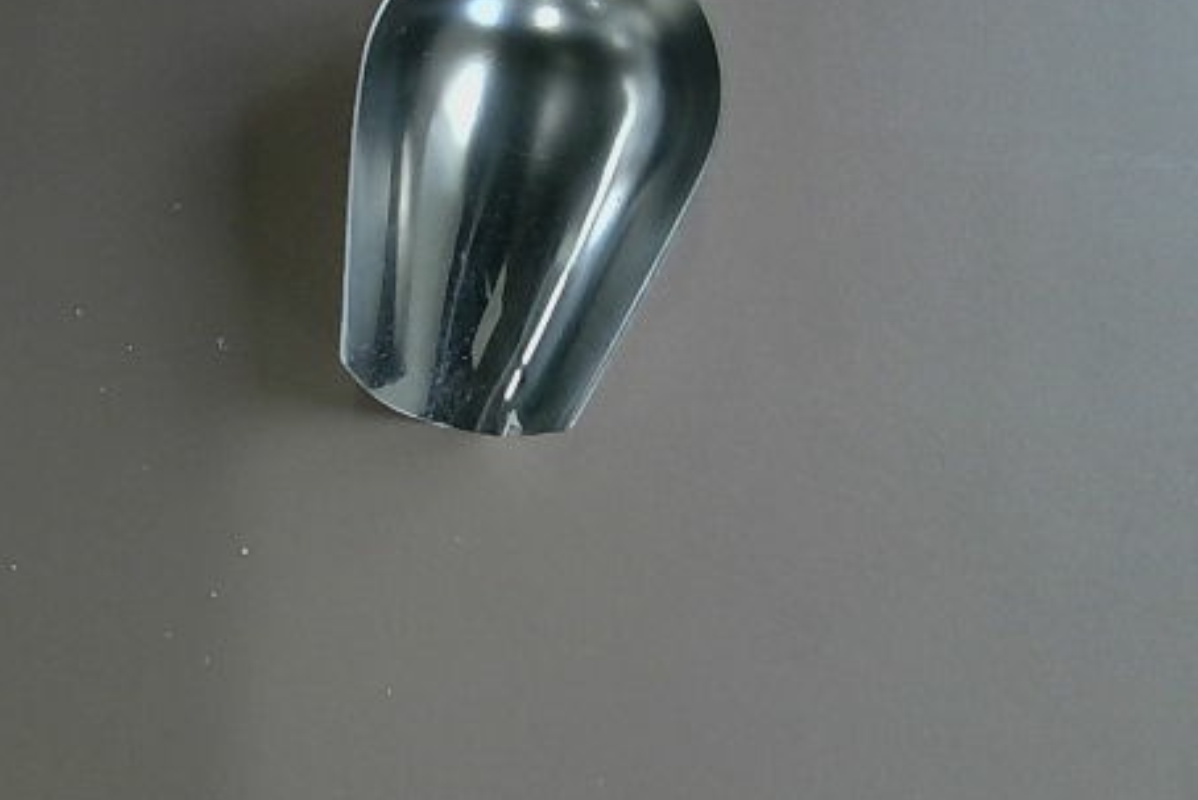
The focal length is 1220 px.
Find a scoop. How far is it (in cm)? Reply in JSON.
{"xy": [539, 64], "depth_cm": 35.1}
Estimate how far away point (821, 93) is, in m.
0.369
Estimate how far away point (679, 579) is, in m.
0.376
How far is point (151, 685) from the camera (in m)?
0.376
